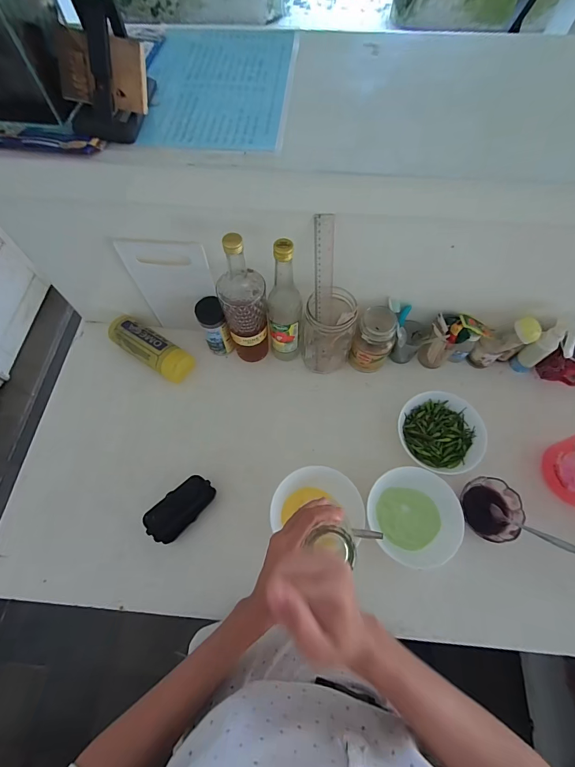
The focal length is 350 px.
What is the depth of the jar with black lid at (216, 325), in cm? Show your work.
Endpoints: (203, 297), (224, 355)
Physical size ≈ 11.7 cm
Apparent size = √((224 − 203)² + (355 − 297)²) = 62 px
Distance = focal length × physical size ÷ apparent size = 350 × 11.7 ÷ 62 = 66.0 cm
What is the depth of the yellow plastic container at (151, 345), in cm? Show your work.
Endpoints: (111, 322), (189, 374)
Physical size ≈ 18.5 cm
Apparent size = √((189 − 111)² + (374 − 322)²) = 94 px
Distance = focal length × physical size ÷ apparent size = 350 × 18.5 ÷ 94 = 68.9 cm
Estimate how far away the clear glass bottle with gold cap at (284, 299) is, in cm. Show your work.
Endpoints: (284, 238), (284, 360)
Physical size ≈ 20.8 cm
Apparent size = 360 − 238 = 122 px
Distance = focal length × physical size ÷ apparent size = 350 × 20.8 ÷ 122 = 59.7 cm
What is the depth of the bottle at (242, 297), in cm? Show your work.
Endpoints: (237, 233), (244, 361)
Physical size ≈ 21.8 cm
Apparent size = √((244 − 237)² + (361 − 233)²) = 128 px
Distance = focal length × physical size ÷ apparent size = 350 × 21.8 ÷ 128 = 59.6 cm
